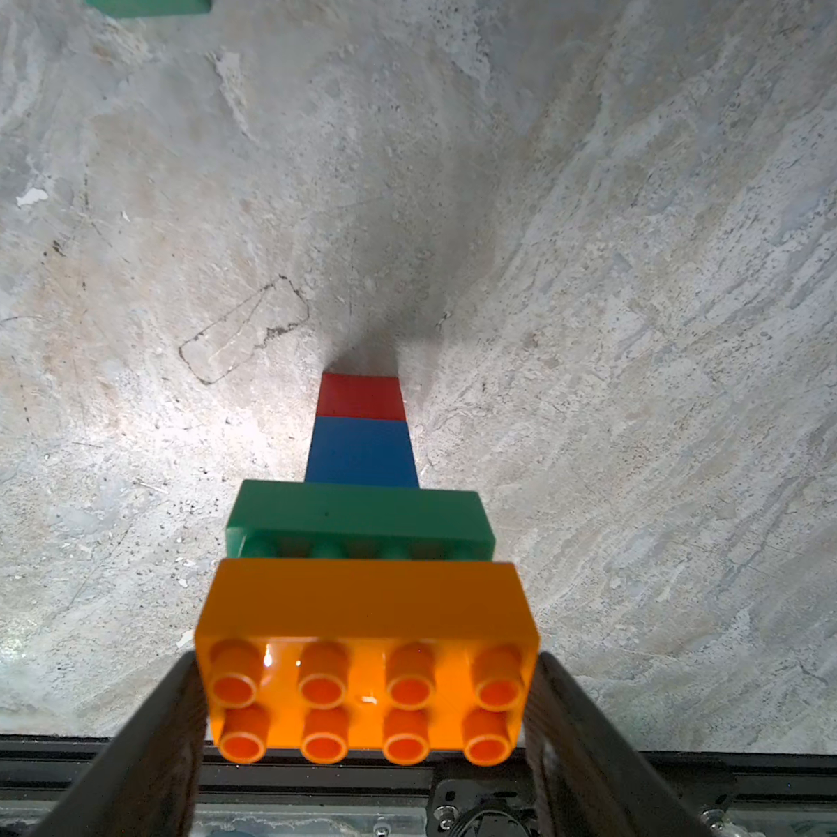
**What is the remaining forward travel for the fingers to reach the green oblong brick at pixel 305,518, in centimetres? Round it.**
3 cm.

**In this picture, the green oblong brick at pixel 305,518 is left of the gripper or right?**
Left.

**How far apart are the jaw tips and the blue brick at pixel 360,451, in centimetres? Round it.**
7 cm.

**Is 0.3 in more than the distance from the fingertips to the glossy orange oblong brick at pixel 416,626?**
No.

